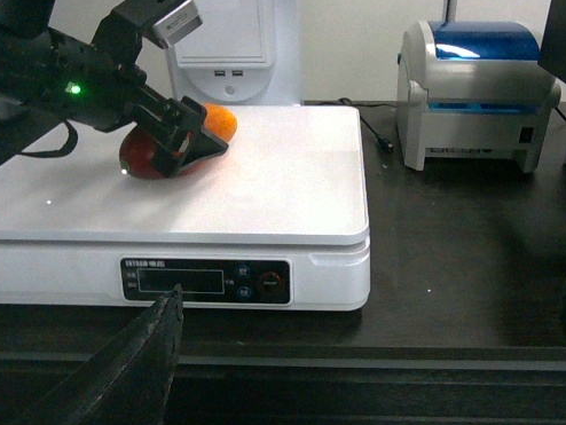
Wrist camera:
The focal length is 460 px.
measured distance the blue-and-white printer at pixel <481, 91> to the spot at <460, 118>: 4.1 centimetres
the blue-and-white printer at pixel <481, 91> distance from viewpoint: 53.2 centimetres
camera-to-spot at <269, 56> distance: 59.4 centimetres
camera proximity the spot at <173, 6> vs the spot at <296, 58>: the spot at <173, 6>
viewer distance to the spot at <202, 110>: 38.9 centimetres
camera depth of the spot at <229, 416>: 41.4 centimetres
